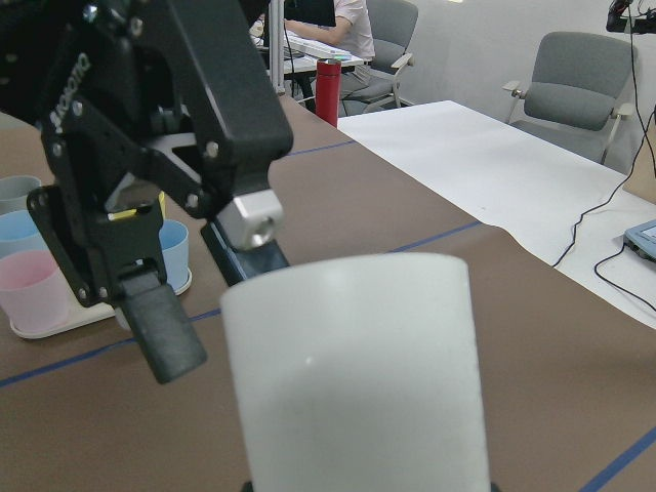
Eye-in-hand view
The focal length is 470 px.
### Checking: how far is pixel (568, 63) from my camera right now?
About 236.5 cm from the camera.

### how far is it pixel (568, 63) to pixel (209, 89)
Around 266.9 cm.

### Do you think pixel (223, 44) or pixel (18, 167) is closer to the camera?
Pixel (223, 44) is closer to the camera.

